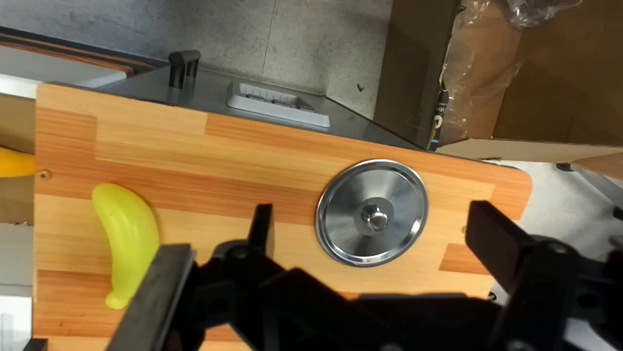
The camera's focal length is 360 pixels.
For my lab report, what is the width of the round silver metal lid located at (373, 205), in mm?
About 100 millimetres
